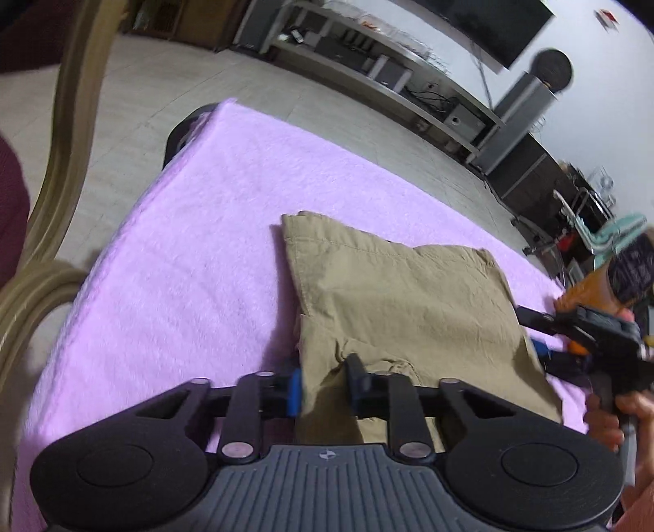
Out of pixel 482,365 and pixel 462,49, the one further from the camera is pixel 462,49.
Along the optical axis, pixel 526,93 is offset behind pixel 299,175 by 4.0 ft.
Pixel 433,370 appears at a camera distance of 0.6 ft.
